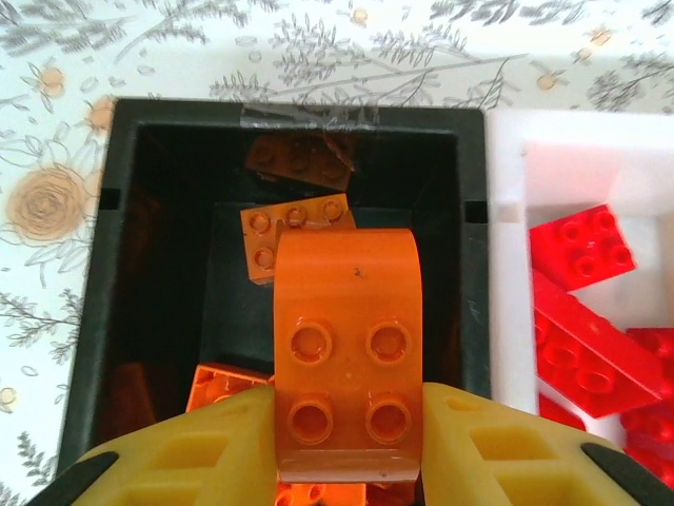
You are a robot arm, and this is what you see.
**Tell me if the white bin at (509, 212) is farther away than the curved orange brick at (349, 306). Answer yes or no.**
Yes

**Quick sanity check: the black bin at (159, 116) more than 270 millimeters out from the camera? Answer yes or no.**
No

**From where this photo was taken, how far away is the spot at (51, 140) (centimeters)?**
About 21.4 centimeters

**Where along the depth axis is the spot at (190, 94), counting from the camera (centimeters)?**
About 21.9 centimeters

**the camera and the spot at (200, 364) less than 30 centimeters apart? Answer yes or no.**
Yes

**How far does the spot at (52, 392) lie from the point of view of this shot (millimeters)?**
About 190 millimeters

